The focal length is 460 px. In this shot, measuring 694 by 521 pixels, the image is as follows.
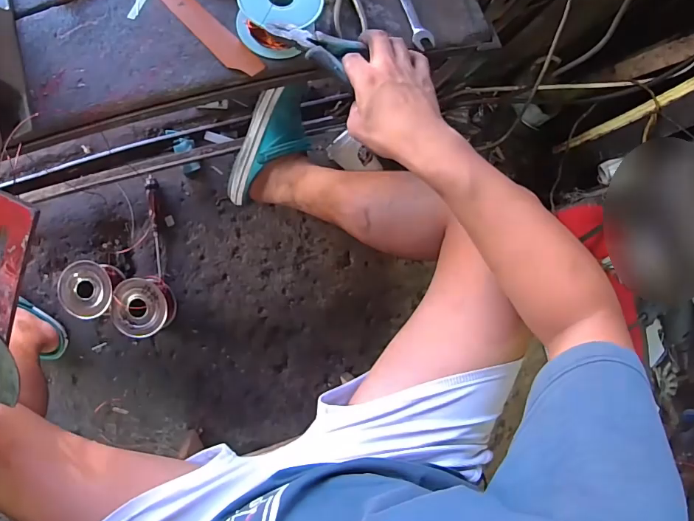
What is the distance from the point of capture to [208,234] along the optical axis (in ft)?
2.805

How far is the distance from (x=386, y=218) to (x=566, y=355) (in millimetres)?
324

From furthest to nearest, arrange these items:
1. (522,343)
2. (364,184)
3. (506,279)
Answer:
(364,184) > (522,343) > (506,279)

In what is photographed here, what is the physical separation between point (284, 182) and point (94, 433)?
0.630 meters

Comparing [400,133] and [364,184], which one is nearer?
[400,133]

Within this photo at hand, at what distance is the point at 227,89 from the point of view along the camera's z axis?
51.5 centimetres

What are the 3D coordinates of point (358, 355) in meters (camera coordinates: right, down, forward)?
(0.029, 0.196, 0.928)

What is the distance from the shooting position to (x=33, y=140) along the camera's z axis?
0.457 meters

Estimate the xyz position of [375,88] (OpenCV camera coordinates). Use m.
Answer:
(0.032, -0.160, 0.410)

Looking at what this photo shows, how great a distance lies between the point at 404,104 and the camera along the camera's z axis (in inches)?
16.08

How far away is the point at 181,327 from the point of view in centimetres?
83.5

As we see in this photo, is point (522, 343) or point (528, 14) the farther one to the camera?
point (528, 14)

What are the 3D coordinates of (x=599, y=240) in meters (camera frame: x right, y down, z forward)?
(0.471, -0.019, 0.743)

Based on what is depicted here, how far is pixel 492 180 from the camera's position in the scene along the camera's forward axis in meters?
0.387

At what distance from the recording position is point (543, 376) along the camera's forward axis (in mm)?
355

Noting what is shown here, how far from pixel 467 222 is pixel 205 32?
383mm

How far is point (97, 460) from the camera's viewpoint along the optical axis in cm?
40.8

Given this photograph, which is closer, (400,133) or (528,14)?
(400,133)

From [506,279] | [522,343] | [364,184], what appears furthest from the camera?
[364,184]

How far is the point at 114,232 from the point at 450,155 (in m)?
0.704

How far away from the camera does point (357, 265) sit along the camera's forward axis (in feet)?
3.017

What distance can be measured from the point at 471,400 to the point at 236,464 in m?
0.287

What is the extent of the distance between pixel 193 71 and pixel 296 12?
0.477ft
